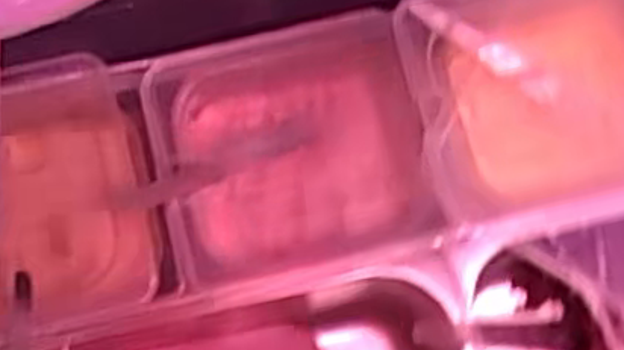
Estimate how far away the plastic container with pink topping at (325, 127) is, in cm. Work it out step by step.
Opposite edges: (158, 170), (417, 110)
True size ≈ 17.3 cm
Size in pixels = √((417 − 158)² + (170 − 110)²) = 266 px
Focal length ≈ 1010 px
Depth = focal length × true size ÷ size in pixels = 1010 × 17.3 ÷ 266 = 65.7 cm
